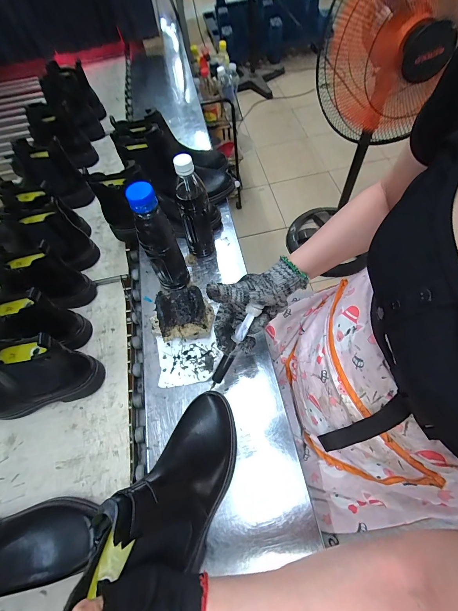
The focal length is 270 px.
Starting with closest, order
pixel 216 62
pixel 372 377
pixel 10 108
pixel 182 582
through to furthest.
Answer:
pixel 182 582 → pixel 372 377 → pixel 10 108 → pixel 216 62

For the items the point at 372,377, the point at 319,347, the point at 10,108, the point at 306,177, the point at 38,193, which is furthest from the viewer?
the point at 306,177

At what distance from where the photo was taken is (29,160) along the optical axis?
2.139 ft

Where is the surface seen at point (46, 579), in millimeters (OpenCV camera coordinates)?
(-236, 354, 353)

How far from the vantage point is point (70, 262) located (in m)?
0.64

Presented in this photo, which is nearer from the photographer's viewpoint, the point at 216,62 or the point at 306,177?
the point at 216,62

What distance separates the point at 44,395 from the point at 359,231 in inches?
22.40

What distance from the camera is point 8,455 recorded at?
47.1 centimetres

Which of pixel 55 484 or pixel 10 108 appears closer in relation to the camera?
pixel 55 484

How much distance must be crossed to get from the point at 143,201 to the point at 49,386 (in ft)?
1.12

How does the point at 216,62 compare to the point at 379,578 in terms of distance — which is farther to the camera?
the point at 216,62

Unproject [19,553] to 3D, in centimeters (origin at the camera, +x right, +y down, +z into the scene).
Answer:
(-27.0, 32.0, 35.2)

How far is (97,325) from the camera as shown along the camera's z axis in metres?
0.58

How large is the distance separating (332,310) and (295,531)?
0.31 meters

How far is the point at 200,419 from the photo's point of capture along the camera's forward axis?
1.314 feet

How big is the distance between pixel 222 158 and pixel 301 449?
683mm

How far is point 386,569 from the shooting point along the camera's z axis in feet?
0.75

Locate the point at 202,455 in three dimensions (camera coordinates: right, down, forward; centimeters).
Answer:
(-3.7, 20.8, 37.9)

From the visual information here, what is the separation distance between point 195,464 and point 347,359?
0.803ft

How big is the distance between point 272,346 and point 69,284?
0.43 meters

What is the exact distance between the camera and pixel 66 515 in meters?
0.39

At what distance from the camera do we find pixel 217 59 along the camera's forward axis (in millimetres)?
1185

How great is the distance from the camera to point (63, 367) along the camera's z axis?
43.9 centimetres
